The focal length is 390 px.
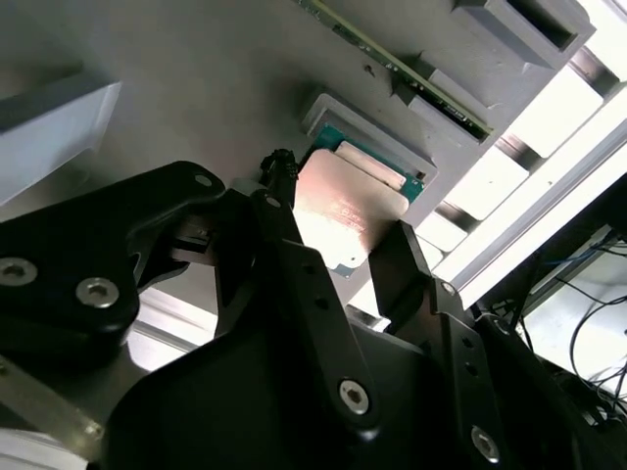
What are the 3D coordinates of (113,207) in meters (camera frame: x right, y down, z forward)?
(-0.044, -0.006, 0.086)

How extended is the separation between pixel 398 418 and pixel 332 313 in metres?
0.02

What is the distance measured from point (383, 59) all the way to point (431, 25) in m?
0.03

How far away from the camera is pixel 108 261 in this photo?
73 mm

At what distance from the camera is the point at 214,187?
11.0 cm

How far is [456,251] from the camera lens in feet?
0.66

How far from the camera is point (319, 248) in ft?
0.52

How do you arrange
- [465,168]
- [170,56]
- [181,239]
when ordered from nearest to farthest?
1. [181,239]
2. [170,56]
3. [465,168]

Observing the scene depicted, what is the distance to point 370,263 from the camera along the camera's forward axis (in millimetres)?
160

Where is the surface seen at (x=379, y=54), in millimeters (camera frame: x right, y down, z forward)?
(22, -58, 125)

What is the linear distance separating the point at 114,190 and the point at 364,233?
94 mm

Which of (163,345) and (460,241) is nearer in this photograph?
(460,241)

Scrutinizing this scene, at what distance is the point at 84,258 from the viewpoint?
0.233 ft

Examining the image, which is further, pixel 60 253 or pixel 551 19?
pixel 551 19

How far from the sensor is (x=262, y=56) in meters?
0.15

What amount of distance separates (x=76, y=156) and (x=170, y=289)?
0.08 m

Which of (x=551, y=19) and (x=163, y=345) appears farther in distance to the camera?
(x=163, y=345)

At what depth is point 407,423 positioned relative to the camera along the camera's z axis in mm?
72

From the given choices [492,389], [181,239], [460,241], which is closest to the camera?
[492,389]

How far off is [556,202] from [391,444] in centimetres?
16.6

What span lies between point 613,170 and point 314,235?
0.14m

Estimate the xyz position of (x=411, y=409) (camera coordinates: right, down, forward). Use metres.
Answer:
(0.020, 0.035, 0.076)

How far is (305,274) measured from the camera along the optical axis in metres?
0.09
